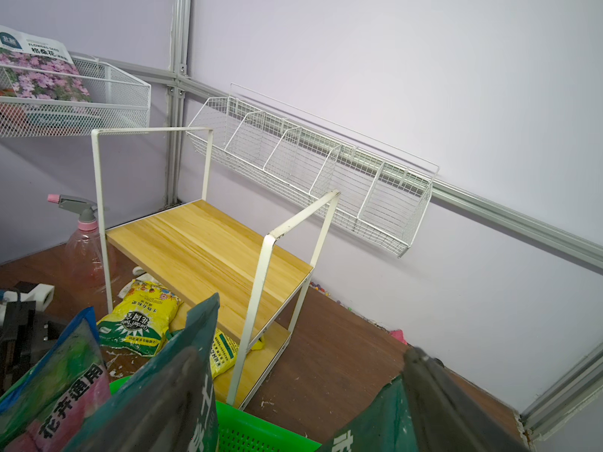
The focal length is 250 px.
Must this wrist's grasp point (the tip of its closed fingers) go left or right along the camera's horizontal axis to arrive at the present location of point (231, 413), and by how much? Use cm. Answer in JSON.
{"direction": "left", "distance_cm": 9.3}

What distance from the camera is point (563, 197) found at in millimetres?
463

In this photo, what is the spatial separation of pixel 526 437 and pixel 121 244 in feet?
2.959

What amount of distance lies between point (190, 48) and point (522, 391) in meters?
1.184

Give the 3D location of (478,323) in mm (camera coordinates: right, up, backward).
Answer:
(417, -213, -603)

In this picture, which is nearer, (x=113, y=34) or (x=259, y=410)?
(x=259, y=410)

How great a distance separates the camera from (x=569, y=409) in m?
0.543

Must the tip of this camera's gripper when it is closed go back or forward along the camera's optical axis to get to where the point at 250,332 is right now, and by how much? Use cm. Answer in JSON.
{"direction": "forward", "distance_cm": 19.9}

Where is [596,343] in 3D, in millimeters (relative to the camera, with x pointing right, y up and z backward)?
(595, -222, -519)

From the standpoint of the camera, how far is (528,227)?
1.610ft

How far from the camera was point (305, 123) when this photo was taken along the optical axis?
24.60 inches

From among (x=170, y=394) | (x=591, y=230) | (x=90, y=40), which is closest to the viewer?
(x=170, y=394)

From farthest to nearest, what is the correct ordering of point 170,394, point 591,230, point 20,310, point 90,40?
point 90,40 > point 591,230 > point 20,310 > point 170,394

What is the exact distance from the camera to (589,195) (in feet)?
1.462

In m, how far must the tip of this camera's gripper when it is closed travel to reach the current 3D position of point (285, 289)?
0.322

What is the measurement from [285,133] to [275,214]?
0.225 meters

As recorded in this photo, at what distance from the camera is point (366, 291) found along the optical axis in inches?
27.52

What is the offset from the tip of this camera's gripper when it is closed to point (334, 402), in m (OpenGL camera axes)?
(0.066, -0.276, -0.413)

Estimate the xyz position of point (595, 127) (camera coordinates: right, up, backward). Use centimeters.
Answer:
(48.9, 15.3, -41.9)

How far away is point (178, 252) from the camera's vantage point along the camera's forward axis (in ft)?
1.334

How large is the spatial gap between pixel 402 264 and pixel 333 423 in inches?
14.02

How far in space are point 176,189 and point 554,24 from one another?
0.991m

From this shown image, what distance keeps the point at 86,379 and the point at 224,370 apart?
0.737 feet

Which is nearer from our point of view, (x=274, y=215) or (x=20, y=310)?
(x=20, y=310)

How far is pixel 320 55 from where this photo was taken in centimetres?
56.8

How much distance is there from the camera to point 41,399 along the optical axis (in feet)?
0.695

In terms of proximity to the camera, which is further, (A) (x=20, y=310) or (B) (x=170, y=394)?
(A) (x=20, y=310)
